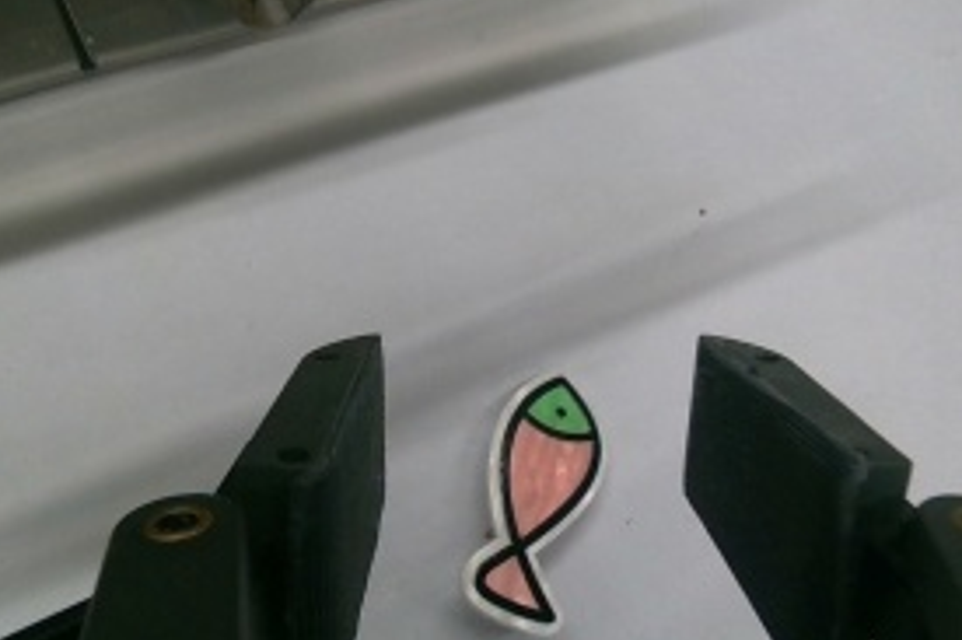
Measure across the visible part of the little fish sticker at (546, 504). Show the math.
Actual size ≈ 1.8 cm
Endpoints: (494, 493), (579, 512)
Size in the image = √((579 − 494)² + (512 − 493)²) = 87 px
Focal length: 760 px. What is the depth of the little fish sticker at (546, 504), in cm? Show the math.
Distance = focal length × actual size ÷ size in the image = 760 × 1.8 ÷ 87 = 15.7 cm
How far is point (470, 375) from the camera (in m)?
0.17
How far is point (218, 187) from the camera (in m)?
0.18
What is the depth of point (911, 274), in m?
0.19
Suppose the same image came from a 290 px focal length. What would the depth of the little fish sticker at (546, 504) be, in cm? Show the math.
Distance = focal length × actual size ÷ size in the image = 290 × 1.8 ÷ 87 = 6.0 cm
